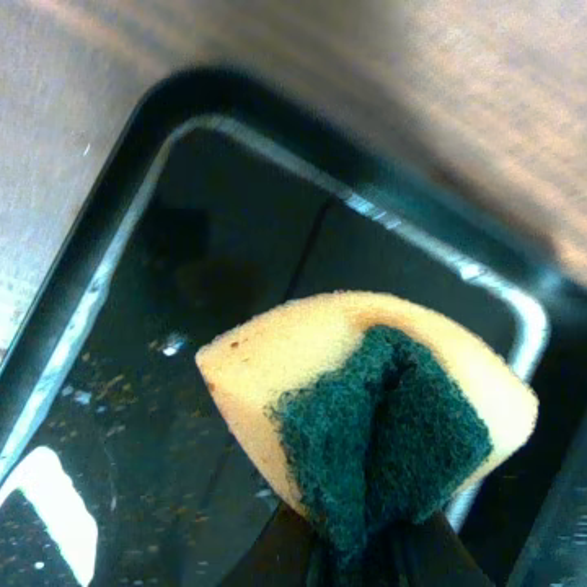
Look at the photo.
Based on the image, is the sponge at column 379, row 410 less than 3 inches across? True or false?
True.
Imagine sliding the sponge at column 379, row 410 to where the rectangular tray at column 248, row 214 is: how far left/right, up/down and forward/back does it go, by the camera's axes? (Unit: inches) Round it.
left: 2, up: 2, forward: 4
